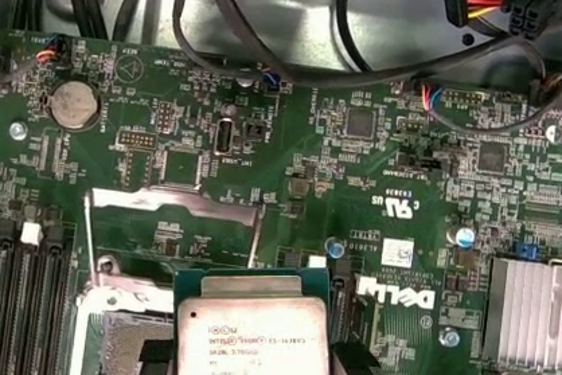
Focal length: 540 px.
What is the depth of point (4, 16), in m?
0.239
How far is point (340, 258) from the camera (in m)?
0.222
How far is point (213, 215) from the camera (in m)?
0.228
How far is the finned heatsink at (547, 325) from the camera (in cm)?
22.1
